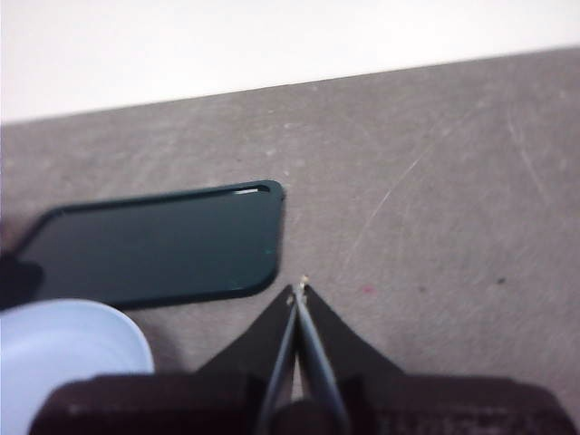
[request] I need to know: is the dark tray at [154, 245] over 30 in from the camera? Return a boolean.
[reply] False
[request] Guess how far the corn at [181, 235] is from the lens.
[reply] Corn not visible.
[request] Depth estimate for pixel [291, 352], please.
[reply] 4.3 in.
